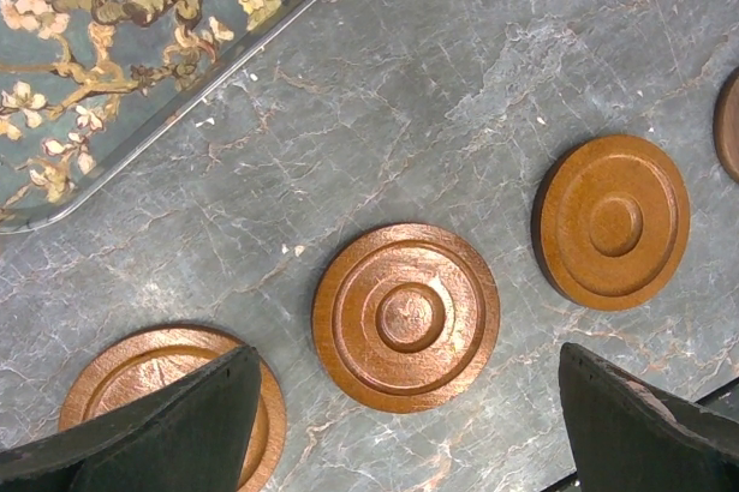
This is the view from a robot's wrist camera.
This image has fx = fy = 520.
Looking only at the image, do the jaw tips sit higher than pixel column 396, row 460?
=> Yes.
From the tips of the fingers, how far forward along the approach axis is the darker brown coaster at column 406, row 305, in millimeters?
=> 101 mm.
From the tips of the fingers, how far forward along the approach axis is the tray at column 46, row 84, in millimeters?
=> 144 mm.
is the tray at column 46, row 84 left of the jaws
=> Yes.
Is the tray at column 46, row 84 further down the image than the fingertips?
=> No.
